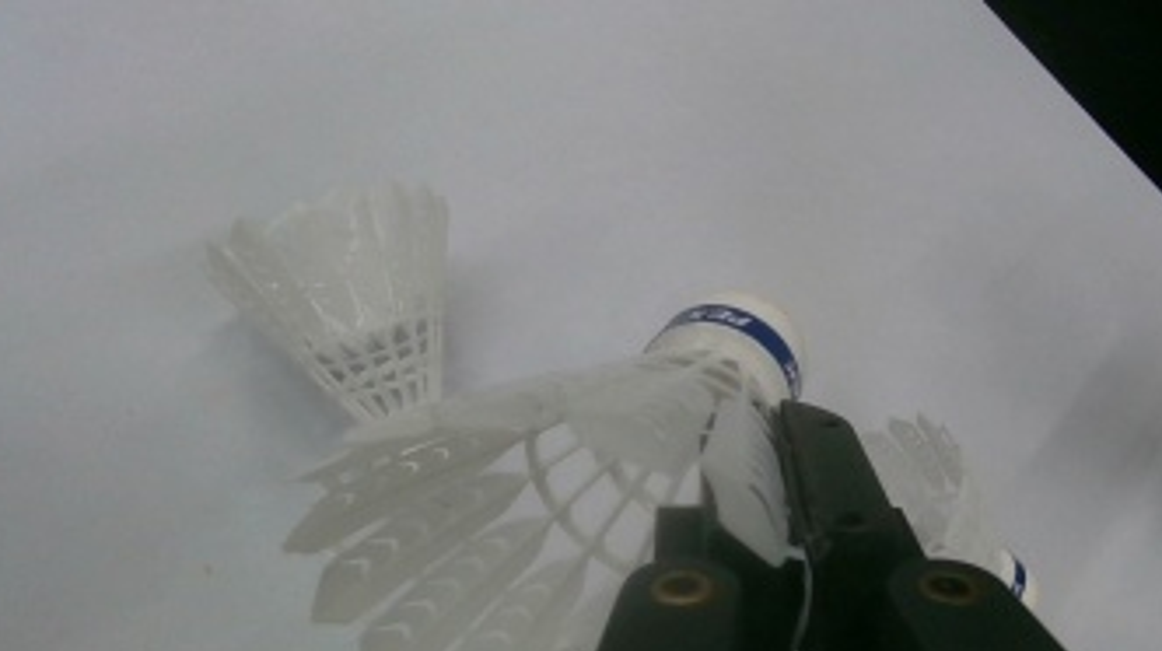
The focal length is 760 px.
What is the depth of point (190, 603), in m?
0.183
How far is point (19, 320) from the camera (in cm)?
19.3
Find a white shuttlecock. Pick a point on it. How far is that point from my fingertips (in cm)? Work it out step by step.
Where the fingertips would meet: pixel (763, 463), depth ≈ 11.2 cm
White shuttlecock: pixel (330, 271), depth ≈ 18.3 cm
Ahead = object depth − fingertip depth = 18.3 − 11.2 = 7.1 cm
Right of the fingertips ≈ -9.8 cm
Down from the fingertips ≈ -4.2 cm
Distance = √(ahead² + right² + down²) = √(7.1² + (-9.8)² + (-4.2)²) = 12.8 cm
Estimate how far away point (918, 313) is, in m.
0.323
